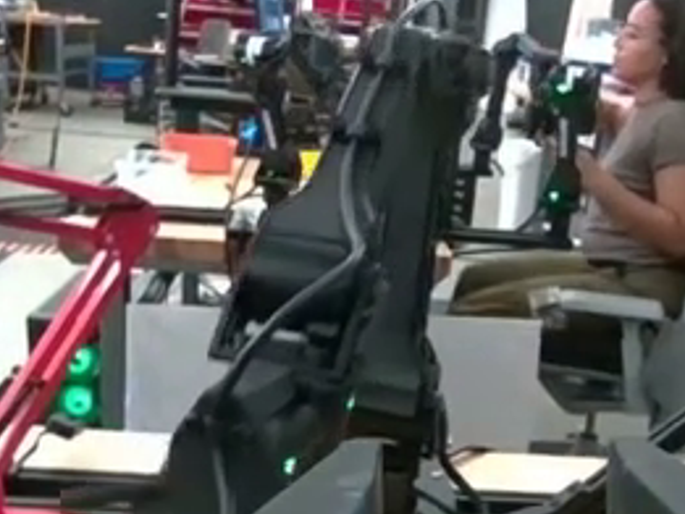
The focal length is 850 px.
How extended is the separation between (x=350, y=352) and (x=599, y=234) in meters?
1.524

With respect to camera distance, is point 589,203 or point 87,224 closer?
point 87,224

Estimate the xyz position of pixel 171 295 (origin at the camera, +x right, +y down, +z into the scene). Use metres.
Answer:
(-0.339, 0.080, 1.748)

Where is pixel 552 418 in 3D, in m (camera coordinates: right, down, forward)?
(0.468, 0.360, 1.841)

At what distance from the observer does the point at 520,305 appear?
1.817 m

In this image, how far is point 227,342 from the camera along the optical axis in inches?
18.19

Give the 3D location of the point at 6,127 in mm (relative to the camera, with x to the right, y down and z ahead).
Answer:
(-2098, -801, 5652)

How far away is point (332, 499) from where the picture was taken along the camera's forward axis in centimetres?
8.5

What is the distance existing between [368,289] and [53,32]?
545.7cm

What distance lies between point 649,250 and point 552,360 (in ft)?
1.064

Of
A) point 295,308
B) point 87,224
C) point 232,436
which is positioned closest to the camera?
point 232,436

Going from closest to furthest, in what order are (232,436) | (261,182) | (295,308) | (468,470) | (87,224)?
(232,436) → (295,308) → (87,224) → (468,470) → (261,182)

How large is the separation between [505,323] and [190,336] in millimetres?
615

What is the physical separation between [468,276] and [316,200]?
4.584ft

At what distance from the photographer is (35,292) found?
3.825m

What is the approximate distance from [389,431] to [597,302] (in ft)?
3.794

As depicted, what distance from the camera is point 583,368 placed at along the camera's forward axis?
71.09 inches

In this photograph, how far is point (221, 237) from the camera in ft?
5.671

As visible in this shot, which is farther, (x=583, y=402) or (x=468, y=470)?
(x=583, y=402)

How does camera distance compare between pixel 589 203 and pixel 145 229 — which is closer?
pixel 145 229

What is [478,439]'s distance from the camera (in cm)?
174.1

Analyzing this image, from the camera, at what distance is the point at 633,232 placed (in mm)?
1810

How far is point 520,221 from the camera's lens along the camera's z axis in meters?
2.020
